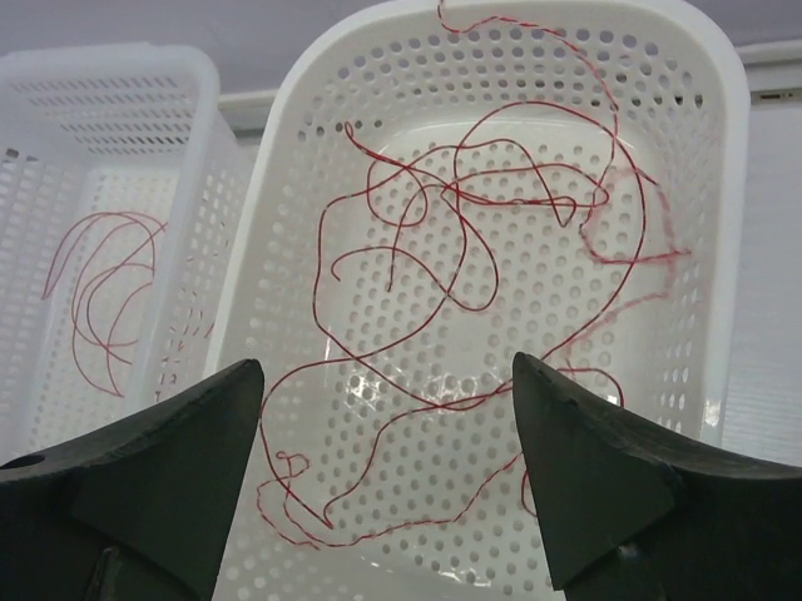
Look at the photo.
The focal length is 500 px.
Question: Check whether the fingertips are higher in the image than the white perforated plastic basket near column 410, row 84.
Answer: no

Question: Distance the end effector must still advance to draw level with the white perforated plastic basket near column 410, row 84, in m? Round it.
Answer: approx. 0.22m

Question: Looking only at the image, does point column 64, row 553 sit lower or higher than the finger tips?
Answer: lower

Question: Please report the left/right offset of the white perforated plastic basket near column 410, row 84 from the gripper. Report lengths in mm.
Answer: 11mm right

